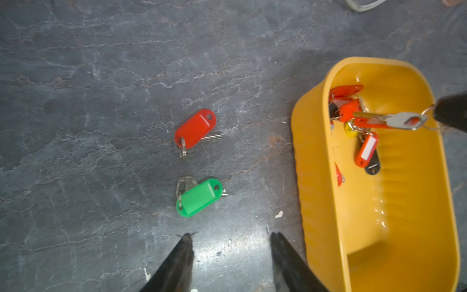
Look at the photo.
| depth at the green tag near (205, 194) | 17 cm |
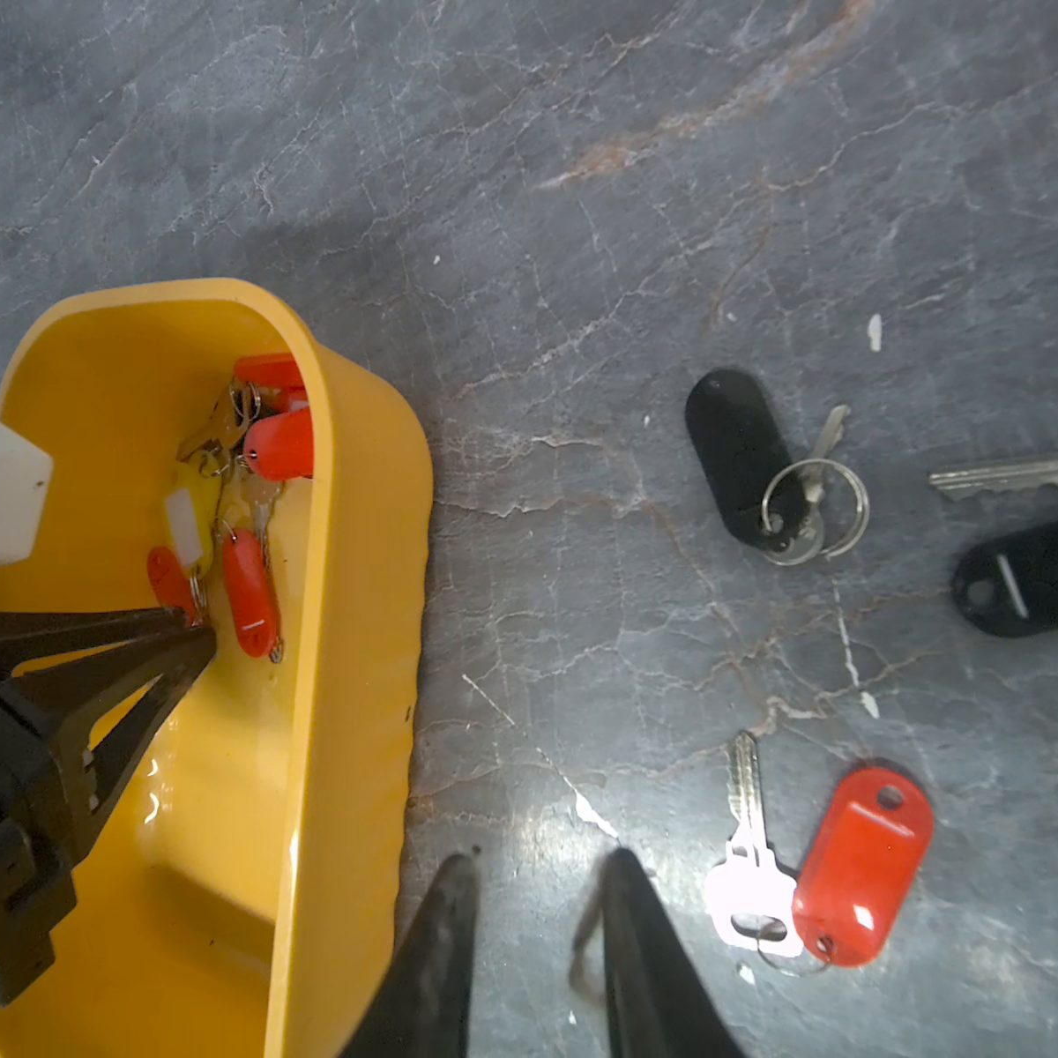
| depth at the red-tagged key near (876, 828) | 15 cm |
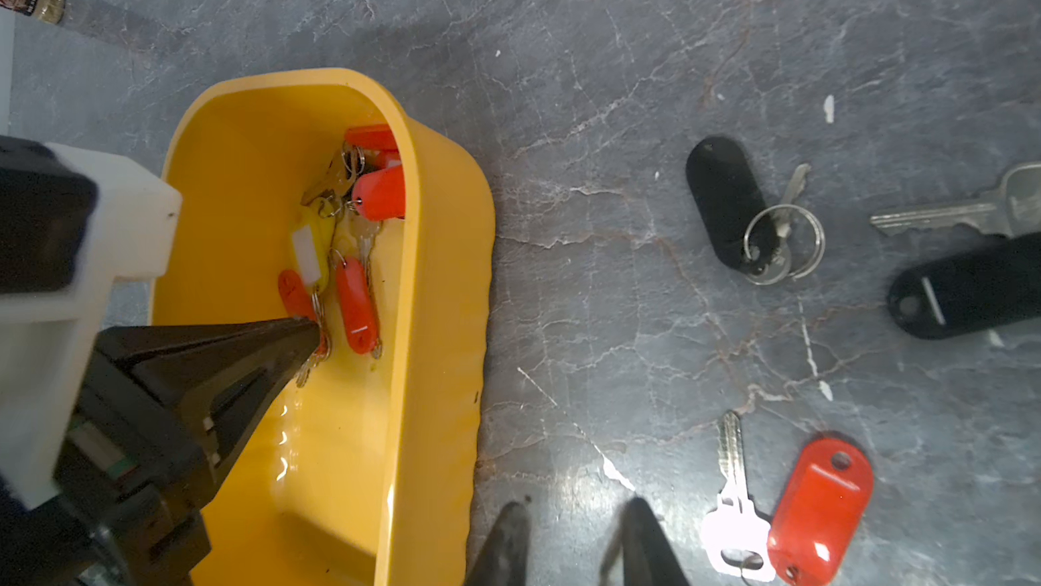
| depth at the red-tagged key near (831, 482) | 15 cm |
